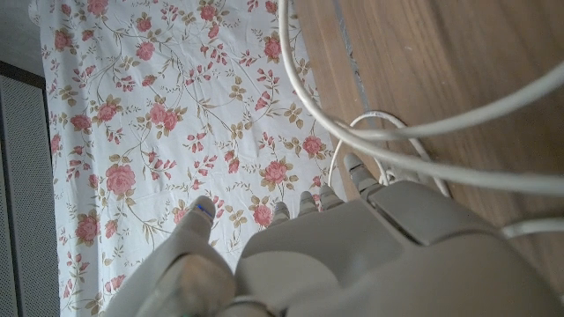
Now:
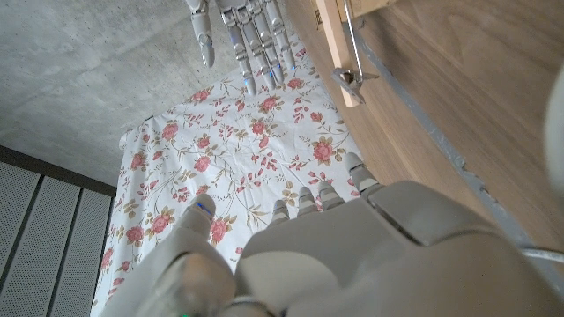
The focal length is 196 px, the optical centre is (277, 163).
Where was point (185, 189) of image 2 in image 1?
[129, 78]
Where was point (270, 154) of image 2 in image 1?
[220, 46]
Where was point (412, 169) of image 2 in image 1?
[331, 63]
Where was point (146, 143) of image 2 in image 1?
[69, 18]
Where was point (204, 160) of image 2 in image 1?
[148, 47]
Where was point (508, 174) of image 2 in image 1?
[366, 57]
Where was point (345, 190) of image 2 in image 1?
[288, 89]
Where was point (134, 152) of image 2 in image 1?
[54, 28]
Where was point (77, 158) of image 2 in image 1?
out of view
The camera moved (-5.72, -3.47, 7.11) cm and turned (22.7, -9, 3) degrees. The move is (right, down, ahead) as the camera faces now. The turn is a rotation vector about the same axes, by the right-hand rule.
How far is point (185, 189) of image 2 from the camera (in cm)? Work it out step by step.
Match in image 1: (129, 78)
Lens distortion: small, but non-square pixels can throw off triangulation
Depth by eye ≈ 65.4 cm
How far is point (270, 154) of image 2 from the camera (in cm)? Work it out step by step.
Match in image 1: (220, 46)
Lens distortion: small, but non-square pixels can throw off triangulation
Depth by eye ≈ 62.3 cm
